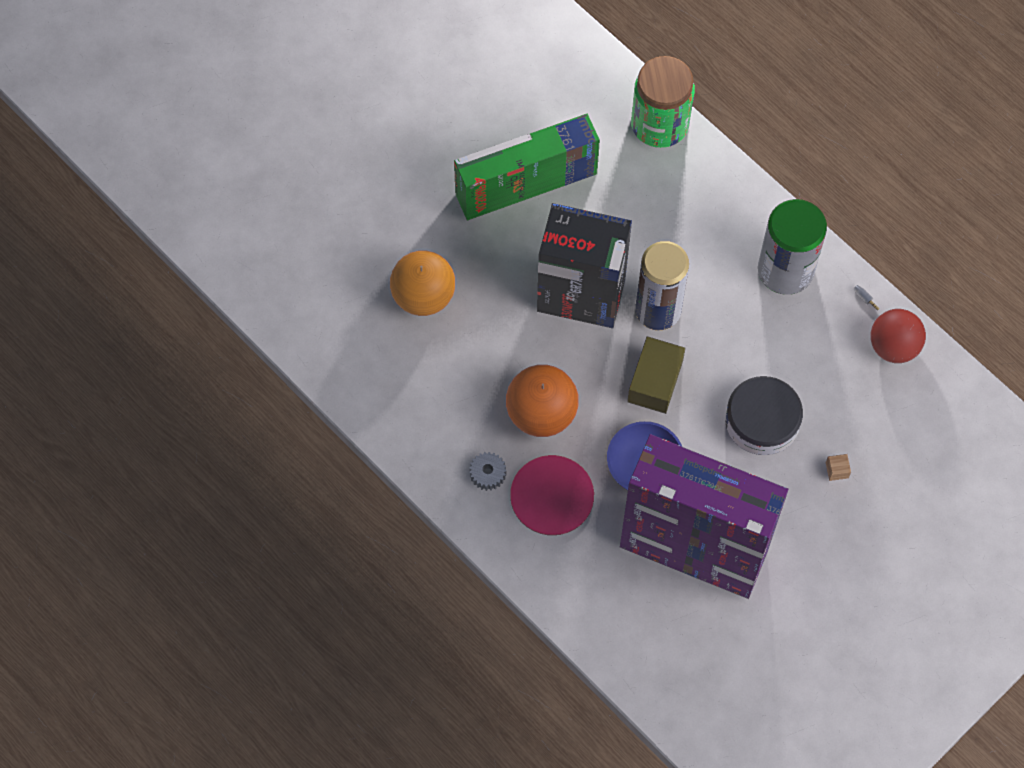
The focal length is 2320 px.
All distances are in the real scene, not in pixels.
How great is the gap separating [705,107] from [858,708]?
4.398ft

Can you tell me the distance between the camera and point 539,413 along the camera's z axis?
2557mm

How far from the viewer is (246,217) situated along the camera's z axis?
2721 millimetres

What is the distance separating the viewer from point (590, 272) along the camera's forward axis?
100.14 inches

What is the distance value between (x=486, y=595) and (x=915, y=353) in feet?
2.962

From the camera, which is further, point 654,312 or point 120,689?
point 120,689

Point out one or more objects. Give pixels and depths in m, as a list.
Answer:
- can [763, 415]: 2.591 m

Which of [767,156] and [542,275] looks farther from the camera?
[767,156]

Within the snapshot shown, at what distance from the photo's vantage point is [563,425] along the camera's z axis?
2.576 metres

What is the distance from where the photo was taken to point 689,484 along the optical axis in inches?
93.33

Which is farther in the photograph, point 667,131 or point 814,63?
point 814,63

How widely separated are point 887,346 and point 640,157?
380mm

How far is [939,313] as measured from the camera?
3.462 m

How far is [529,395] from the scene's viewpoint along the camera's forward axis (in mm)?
2559

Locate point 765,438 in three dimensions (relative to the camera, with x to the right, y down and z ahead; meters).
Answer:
(0.282, 0.061, 2.581)

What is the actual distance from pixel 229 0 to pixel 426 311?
49.9 cm

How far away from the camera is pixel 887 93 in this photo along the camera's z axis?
360.2 cm

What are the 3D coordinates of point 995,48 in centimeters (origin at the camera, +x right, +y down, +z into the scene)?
(75.6, -52.4, 363.2)
